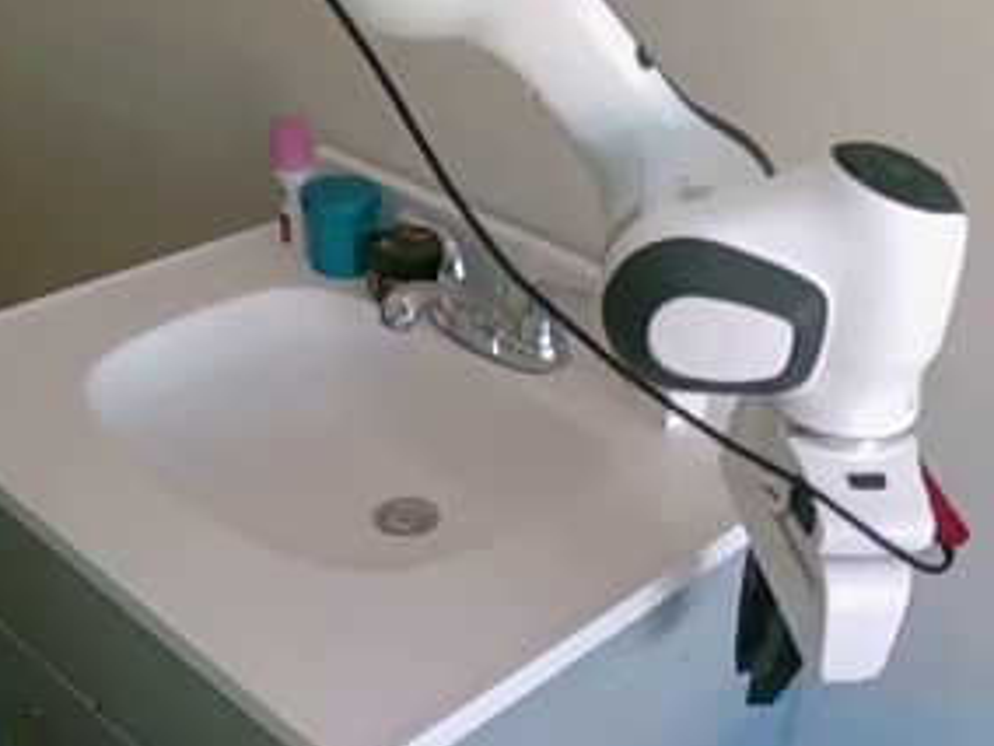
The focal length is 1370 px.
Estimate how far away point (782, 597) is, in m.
0.768
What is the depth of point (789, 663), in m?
0.823
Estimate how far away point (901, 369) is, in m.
0.681
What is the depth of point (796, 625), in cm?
74.7
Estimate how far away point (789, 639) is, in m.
0.804
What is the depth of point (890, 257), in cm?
64.4
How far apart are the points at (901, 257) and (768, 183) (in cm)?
7.3
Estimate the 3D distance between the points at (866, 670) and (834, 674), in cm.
1.7
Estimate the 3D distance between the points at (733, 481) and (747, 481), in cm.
2.5
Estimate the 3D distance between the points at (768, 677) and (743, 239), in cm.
29.5
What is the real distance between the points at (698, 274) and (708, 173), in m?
0.088
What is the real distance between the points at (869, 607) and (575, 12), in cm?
33.2
